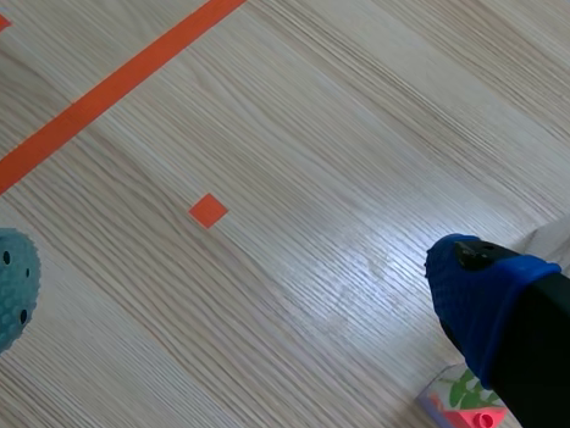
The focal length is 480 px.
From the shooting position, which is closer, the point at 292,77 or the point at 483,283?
the point at 483,283

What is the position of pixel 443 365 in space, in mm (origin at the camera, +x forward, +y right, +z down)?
(316, 106, 102)

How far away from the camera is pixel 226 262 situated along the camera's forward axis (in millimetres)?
318

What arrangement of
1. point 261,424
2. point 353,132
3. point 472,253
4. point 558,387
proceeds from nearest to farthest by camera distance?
point 558,387 → point 472,253 → point 261,424 → point 353,132

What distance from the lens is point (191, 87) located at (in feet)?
1.189

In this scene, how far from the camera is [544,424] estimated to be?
8.1cm

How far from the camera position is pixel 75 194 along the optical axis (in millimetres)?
318

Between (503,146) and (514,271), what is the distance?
0.335 meters

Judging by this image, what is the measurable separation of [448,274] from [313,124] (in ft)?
0.898

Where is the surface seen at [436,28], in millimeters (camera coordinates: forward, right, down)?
(422, 131, -160)

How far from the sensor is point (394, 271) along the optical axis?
335mm

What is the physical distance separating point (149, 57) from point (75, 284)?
17.9 centimetres

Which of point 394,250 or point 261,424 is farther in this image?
point 394,250

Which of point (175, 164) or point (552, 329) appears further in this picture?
point (175, 164)

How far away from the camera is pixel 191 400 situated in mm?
283

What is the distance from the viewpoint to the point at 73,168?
0.325 m

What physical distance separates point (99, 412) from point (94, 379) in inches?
0.76

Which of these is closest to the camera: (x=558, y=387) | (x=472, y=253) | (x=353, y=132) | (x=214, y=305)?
(x=558, y=387)

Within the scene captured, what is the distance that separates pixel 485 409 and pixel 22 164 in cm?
31.9

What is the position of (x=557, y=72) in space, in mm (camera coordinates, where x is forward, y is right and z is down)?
(425, 239, -124)

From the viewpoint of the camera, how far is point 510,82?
1.355 ft

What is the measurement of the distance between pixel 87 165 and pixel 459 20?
336 mm

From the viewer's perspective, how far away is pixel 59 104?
1.116 ft
